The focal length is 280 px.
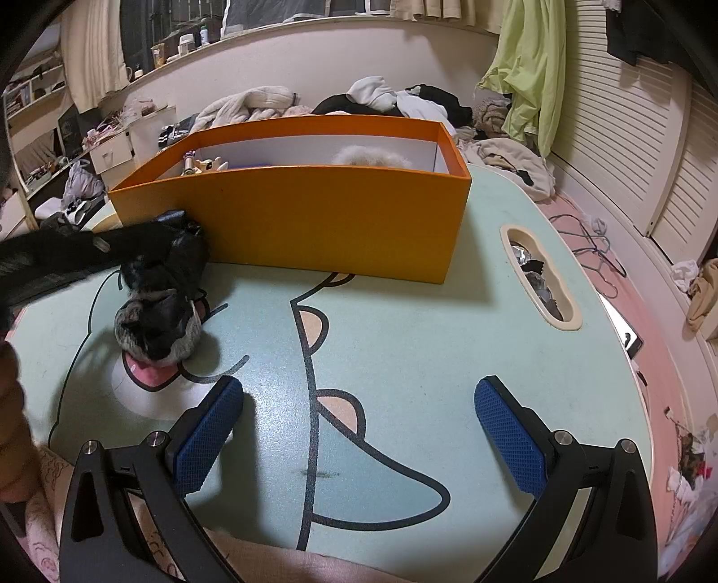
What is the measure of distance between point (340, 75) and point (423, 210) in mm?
1321

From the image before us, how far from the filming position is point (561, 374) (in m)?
0.11

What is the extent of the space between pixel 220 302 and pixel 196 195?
63 mm

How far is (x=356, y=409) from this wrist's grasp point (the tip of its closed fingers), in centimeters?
2.4

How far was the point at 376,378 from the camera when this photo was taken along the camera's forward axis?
0.12 m

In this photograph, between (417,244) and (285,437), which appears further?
(417,244)

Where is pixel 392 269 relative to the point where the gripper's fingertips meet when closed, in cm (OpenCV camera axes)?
(1.9, -5.4, 2.4)

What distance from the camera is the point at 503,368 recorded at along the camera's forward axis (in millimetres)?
116

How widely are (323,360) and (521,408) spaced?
0.09 metres

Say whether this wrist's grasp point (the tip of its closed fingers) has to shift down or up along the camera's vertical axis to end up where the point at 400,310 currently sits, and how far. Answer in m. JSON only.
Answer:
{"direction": "up", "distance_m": 0.031}

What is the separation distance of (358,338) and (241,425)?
0.222ft

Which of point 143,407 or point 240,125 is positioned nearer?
point 143,407

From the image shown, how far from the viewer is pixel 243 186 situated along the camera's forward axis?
120mm

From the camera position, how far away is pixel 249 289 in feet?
0.50

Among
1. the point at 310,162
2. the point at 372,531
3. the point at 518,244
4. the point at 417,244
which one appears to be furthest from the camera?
the point at 310,162

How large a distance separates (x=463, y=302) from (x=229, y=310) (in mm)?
130

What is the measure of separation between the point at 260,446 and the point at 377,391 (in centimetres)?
5.5

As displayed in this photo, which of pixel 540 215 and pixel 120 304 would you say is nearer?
pixel 120 304

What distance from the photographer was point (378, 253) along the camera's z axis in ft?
0.48

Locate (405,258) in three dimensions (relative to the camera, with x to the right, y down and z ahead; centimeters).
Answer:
(2.6, -2.3, 14.6)

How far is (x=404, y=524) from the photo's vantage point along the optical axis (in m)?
0.07

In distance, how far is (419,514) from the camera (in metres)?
0.08

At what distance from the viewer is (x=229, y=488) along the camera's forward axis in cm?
8.2

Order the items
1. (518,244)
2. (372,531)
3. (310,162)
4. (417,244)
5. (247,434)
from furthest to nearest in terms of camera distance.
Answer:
(310,162)
(518,244)
(417,244)
(247,434)
(372,531)

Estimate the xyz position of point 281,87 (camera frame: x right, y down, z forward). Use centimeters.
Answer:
(-34.8, -97.5, 95.1)

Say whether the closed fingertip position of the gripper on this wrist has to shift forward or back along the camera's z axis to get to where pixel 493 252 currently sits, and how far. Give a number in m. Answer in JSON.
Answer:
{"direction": "forward", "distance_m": 0.045}

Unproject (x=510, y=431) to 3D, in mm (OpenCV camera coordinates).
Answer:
(51, 43, 74)
